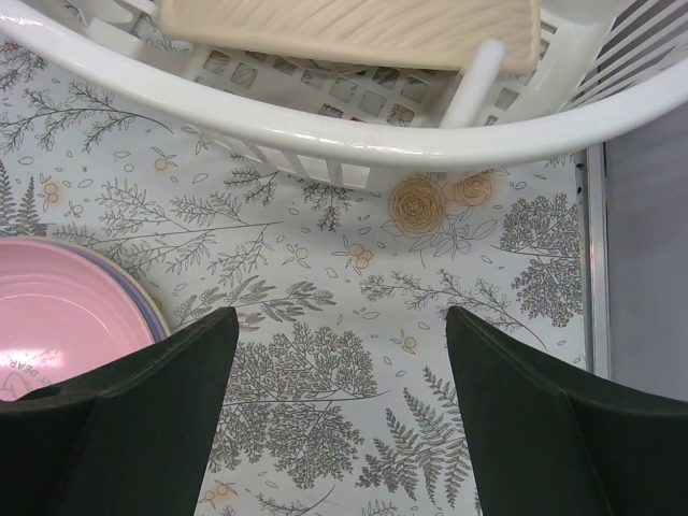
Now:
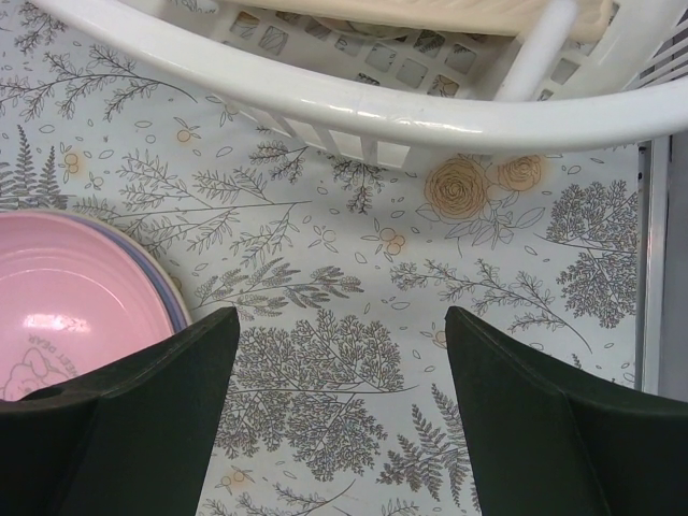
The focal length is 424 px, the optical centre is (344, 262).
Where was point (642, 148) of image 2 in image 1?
[579, 165]
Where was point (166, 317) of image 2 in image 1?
[148, 335]
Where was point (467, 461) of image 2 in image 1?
[439, 460]
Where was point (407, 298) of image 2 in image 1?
[377, 308]
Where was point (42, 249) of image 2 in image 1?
[24, 275]
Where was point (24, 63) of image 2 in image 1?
[3, 100]
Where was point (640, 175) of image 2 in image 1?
[579, 189]
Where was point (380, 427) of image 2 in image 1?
[356, 432]
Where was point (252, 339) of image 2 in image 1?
hidden
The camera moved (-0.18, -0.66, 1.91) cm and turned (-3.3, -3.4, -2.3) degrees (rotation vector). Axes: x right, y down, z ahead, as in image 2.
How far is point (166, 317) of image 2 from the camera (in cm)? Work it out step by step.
Match in image 1: (148, 335)
Lens distortion: small
Without the rotation = (148, 335) rotated by (3.3, 3.4, 2.3) degrees = (177, 301)
Disparity in y = 301 − 317 = -16 px
Pixels from centre = 301 − 262 = 39 px
Depth = (focal length × move down − pixels from centre × move ahead) ÷ disparity = (424 × (-0.66) − 39 × 1.91) ÷ (-16) = (-279.84 − 74.49) ÷ (-16) = -354.33 ÷ (-16) = 22.1 cm
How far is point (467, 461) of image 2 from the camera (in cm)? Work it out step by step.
Match in image 1: (439, 460)
Lens distortion: small
Without the rotation = (439, 460) rotated by (3.3, 3.4, 2.3) degrees = (456, 438)
Disparity in y = 438 − 461 = -23 px
Pixels from centre = 438 − 262 = 176 px
Depth = (focal length × move down − pixels from centre × move ahead) ÷ disparity = (424 × (-0.66) − 176 × 1.91) ÷ (-23) = (-279.84 − 336.16) ÷ (-23) = -616 ÷ (-23) = 26.8 cm
